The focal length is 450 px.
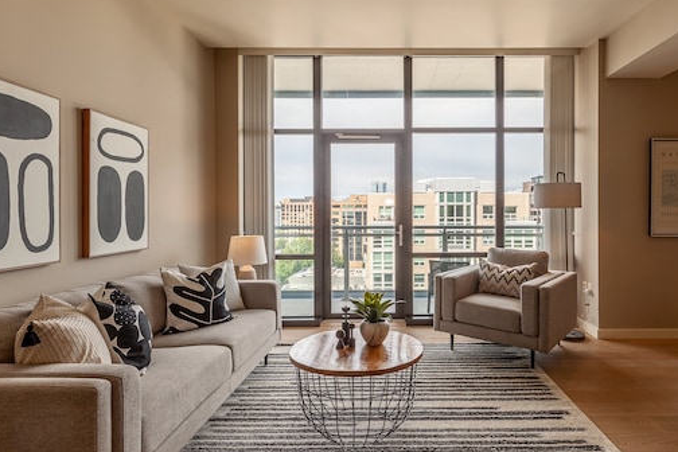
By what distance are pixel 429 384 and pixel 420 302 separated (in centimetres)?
174

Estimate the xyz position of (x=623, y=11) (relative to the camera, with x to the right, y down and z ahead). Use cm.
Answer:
(230, -174, 357)

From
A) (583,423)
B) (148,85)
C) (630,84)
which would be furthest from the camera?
(630,84)

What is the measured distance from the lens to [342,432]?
2.51 metres

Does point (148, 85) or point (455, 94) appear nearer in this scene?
point (148, 85)

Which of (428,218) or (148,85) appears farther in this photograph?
(428,218)

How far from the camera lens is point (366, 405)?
2.83 metres

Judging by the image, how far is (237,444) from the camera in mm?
2410

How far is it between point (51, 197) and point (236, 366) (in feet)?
4.47

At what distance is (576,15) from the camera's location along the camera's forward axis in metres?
3.65

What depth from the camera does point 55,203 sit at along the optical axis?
8.02 ft

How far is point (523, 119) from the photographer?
15.6 ft

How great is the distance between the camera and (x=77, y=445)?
1.51 m

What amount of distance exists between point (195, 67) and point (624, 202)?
13.8 feet

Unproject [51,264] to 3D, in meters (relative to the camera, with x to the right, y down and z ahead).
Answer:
(-1.52, 0.20, 2.46)

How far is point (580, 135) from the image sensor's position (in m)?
4.54

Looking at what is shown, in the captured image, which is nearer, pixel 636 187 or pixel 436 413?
pixel 436 413

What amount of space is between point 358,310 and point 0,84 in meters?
2.07

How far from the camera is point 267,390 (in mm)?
3088

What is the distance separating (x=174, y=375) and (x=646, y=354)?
12.1ft

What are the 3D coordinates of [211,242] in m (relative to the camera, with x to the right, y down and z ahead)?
(-1.29, 0.17, 4.67)

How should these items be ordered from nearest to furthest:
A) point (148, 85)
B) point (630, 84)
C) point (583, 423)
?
point (583, 423) → point (148, 85) → point (630, 84)

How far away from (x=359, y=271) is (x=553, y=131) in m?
2.50
